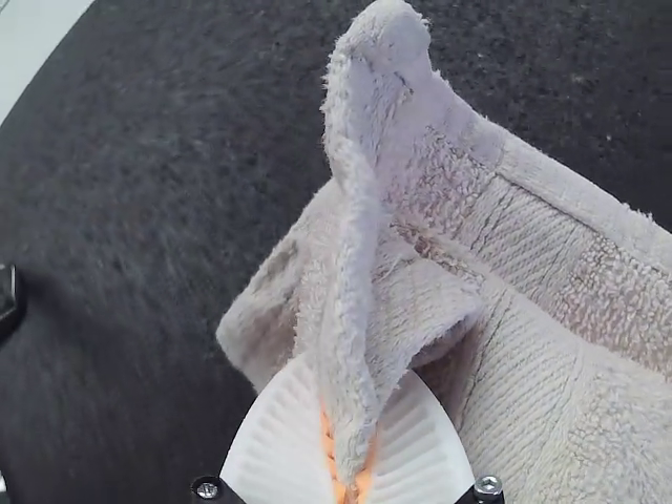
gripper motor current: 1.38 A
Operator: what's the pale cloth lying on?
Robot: It's lying on a dark, speckled surface.
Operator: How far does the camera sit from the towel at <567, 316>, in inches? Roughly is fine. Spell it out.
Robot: Six inches
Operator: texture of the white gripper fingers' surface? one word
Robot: ridged
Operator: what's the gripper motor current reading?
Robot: 1.38 A
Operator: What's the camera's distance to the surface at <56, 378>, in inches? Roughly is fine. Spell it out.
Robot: Nine inches
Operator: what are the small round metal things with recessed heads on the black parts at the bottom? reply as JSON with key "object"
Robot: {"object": "screws"}
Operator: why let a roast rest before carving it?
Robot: Resting helps the meat keep more of its juices when it's cut.
